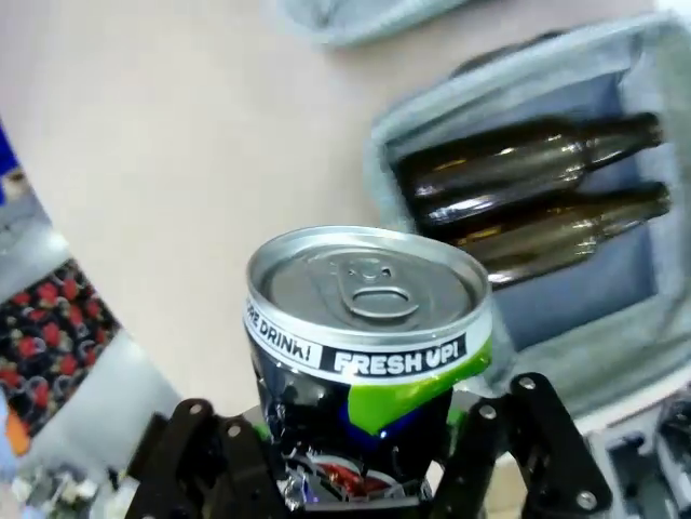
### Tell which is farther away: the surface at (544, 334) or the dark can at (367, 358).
the surface at (544, 334)

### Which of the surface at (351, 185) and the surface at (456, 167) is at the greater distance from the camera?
the surface at (351, 185)

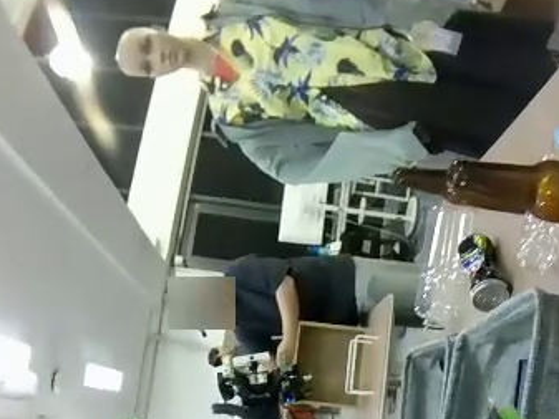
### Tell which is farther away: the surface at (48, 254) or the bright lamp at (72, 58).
the bright lamp at (72, 58)

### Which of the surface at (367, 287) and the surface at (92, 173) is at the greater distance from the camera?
the surface at (92, 173)

